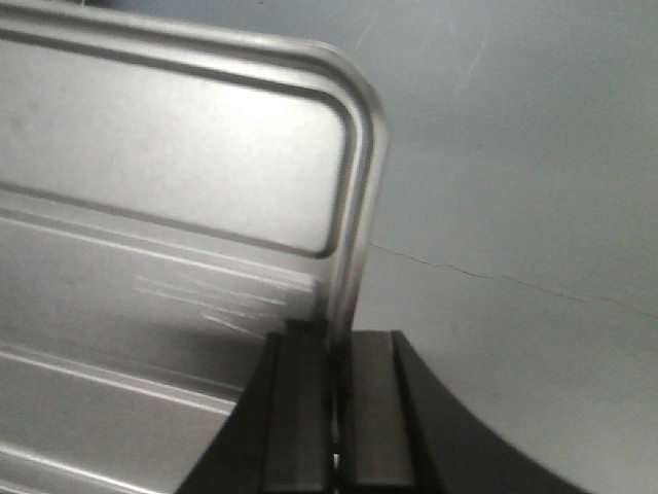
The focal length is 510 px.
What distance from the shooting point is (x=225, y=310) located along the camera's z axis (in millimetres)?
116

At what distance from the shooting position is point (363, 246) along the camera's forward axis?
116 mm

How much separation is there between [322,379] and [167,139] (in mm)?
59

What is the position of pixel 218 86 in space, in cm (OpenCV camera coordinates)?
(-2.6, -3.3, 11.8)

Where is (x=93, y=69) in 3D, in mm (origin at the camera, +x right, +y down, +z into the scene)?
(-52, -35, 112)

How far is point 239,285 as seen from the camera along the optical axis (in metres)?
0.113

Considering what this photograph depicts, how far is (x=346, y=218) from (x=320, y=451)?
0.055 m

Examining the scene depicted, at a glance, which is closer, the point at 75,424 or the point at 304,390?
the point at 304,390

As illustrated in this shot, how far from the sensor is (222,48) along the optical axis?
112 mm

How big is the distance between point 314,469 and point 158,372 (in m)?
0.062

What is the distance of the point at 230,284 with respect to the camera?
0.113 meters

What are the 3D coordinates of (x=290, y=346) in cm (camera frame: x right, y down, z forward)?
(-0.8, 2.4, 10.3)

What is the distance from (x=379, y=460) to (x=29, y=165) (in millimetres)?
100

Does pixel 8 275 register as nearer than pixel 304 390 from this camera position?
No

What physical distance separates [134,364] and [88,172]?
46mm

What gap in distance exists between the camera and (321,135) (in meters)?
0.115

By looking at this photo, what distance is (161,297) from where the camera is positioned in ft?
0.377

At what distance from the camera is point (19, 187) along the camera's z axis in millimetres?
121

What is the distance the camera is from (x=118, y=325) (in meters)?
0.118

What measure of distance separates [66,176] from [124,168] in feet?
0.047
